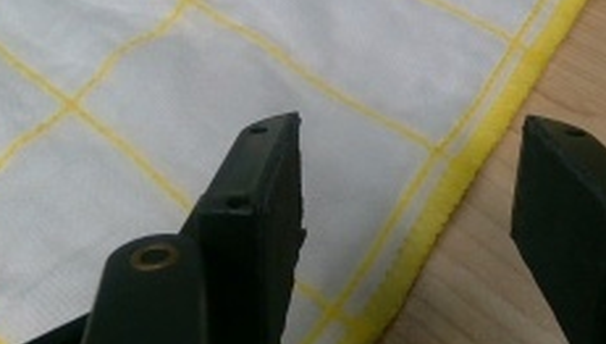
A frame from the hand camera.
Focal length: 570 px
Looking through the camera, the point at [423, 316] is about 125 millimetres away.
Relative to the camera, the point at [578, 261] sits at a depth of 75 millimetres.
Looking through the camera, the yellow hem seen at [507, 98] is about 150 millimetres away.
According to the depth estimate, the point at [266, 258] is 75 millimetres from the camera.
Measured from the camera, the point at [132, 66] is 159 millimetres away.
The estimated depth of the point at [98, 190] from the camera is 141 millimetres.
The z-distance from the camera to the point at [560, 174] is 81 millimetres.
